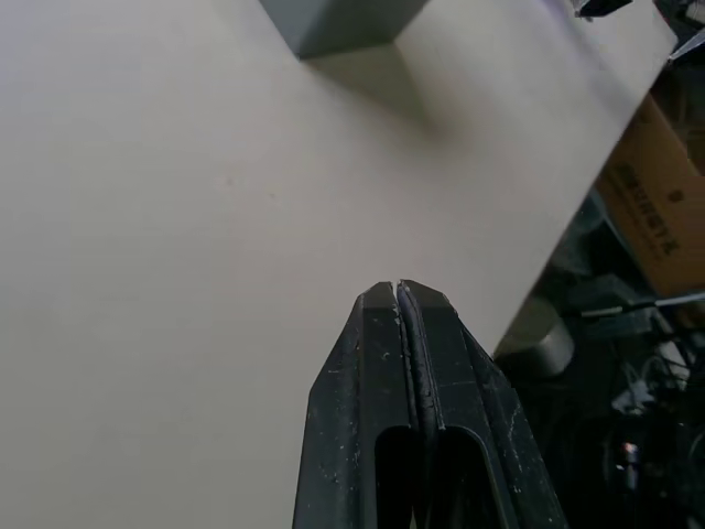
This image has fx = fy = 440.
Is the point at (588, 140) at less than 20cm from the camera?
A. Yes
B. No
B
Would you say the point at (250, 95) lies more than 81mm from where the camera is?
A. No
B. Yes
B
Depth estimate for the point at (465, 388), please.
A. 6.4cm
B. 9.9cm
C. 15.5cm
A
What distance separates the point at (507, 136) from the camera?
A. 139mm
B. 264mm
B
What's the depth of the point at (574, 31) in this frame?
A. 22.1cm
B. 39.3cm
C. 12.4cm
B
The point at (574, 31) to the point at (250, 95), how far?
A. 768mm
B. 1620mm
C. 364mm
C
